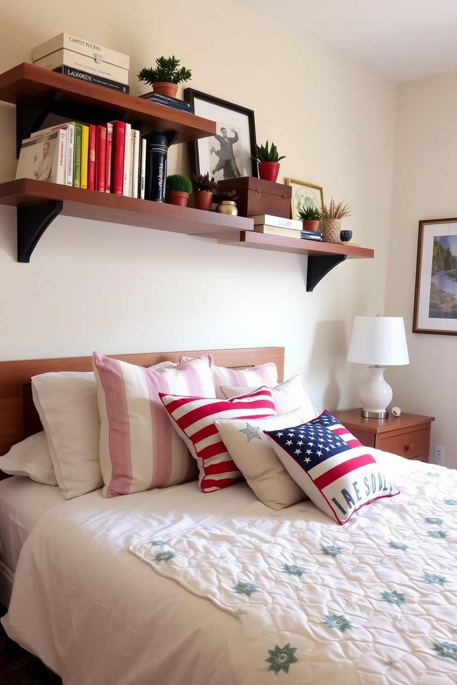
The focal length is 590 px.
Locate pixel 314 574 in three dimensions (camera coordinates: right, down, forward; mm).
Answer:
(192, 518, 1315)

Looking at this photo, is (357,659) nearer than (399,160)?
Yes

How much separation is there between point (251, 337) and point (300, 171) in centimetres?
88

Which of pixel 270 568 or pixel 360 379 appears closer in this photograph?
pixel 270 568

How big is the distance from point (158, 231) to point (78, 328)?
526mm

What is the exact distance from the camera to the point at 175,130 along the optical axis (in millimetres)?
2068

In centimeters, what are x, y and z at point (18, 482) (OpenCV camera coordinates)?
(-67, 44, 187)

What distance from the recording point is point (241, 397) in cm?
207

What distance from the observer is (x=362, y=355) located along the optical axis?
3035mm

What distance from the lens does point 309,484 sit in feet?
5.58

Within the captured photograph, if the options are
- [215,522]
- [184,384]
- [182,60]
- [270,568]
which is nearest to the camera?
[270,568]

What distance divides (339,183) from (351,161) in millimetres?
178

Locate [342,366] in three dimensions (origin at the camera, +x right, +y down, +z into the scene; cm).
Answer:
(65, 14, 337)

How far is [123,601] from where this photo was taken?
129 cm

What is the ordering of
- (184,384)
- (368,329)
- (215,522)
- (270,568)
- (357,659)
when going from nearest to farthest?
(357,659) → (270,568) → (215,522) → (184,384) → (368,329)

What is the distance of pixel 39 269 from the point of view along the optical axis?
6.55 feet

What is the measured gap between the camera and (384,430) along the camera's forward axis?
114 inches

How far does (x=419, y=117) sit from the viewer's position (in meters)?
3.41

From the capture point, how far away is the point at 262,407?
203 centimetres

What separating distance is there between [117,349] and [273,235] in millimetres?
783

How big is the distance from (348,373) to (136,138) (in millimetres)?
1983

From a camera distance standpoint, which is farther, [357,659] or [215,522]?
[215,522]

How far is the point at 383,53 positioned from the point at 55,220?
206cm
